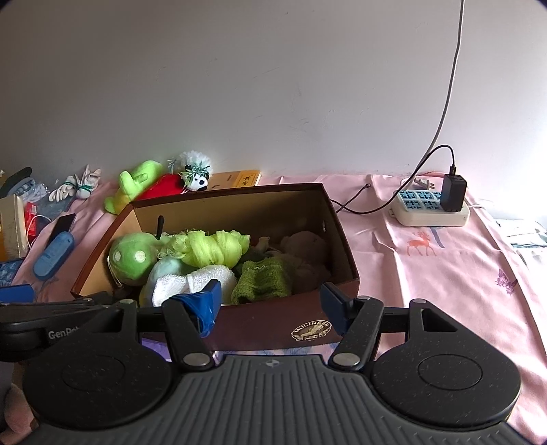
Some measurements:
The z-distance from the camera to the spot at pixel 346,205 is 528 mm.
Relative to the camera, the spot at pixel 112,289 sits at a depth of 312 mm.
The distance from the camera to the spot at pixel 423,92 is 499 mm.
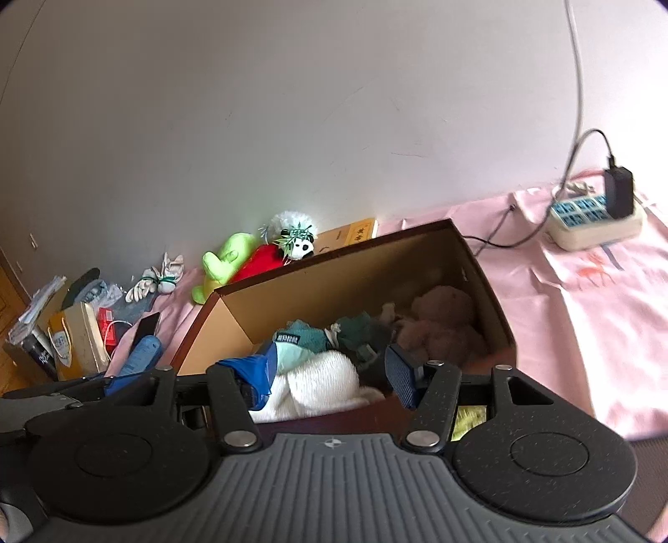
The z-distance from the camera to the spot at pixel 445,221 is 334 mm.
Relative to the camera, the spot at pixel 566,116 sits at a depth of 424 mm.
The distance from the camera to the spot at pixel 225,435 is 56 mm.
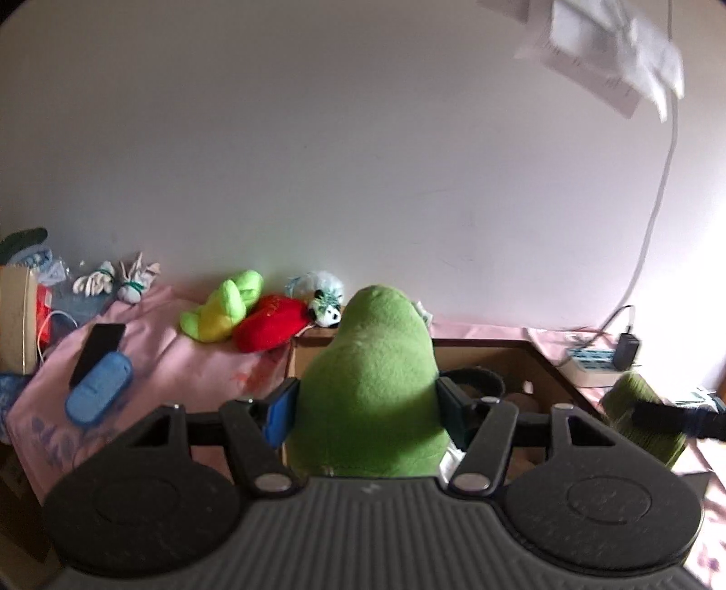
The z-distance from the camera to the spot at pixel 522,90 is 538 mm.
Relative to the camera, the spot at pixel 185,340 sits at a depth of 527 mm.
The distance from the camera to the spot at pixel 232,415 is 88 mm.
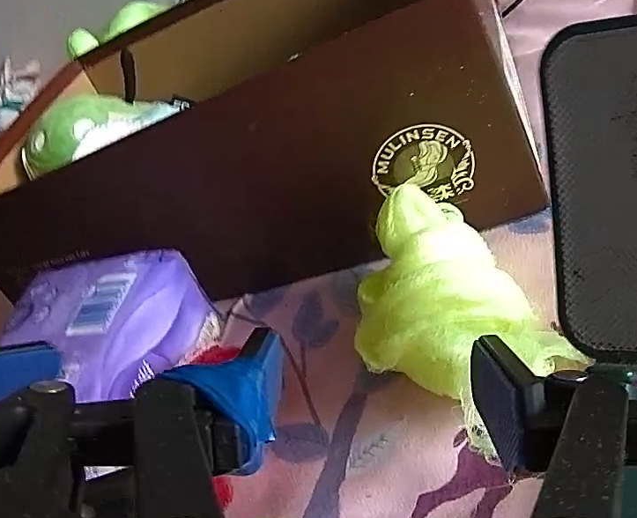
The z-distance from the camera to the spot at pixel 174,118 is 263 mm.
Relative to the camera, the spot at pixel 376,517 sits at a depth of 215 mm.
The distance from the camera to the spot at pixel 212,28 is 463 mm.
